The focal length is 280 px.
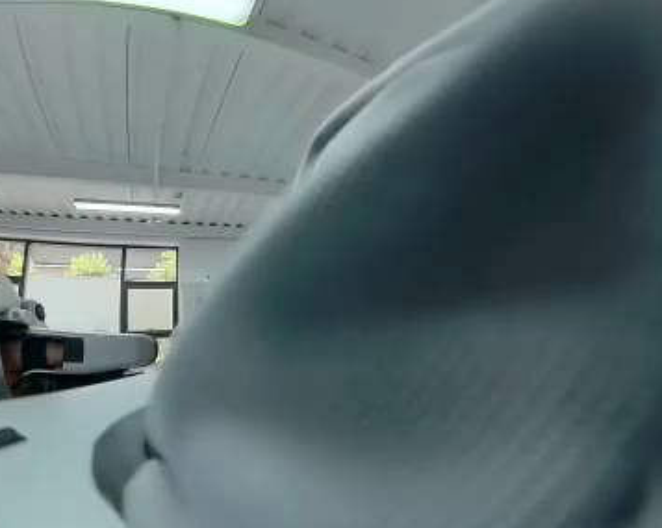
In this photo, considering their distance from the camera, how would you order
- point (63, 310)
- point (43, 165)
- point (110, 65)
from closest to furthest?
point (110, 65) < point (43, 165) < point (63, 310)

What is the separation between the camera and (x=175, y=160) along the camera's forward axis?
7.835ft

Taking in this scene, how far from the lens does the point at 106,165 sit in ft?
6.984

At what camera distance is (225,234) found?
4.563 m

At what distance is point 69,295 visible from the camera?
10.373 ft

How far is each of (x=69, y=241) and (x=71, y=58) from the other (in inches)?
133.76

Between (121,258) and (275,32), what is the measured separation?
4131 mm

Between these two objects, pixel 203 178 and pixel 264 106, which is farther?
pixel 203 178

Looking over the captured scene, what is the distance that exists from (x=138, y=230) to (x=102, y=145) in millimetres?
2246

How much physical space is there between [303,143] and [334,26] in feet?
4.321

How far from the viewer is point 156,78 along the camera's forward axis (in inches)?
55.03

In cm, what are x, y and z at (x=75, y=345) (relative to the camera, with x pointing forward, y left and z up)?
(15.0, 17.7, -6.6)

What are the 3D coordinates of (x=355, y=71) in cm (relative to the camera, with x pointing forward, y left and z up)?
(153.1, -19.0, 121.1)

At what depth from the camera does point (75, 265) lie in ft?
10.698

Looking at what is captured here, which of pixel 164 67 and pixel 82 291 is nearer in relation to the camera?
pixel 164 67

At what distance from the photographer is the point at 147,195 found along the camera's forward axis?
9.785 ft

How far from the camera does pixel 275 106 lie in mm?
1969

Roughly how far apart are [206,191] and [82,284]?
8.959 feet

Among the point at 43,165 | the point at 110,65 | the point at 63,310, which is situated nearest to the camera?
the point at 110,65

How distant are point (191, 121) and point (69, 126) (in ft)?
3.625

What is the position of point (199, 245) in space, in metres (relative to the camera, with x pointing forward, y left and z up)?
(4.297, 2.171, 0.266)

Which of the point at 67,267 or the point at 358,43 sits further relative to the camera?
the point at 67,267

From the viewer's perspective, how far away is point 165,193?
10.024 feet
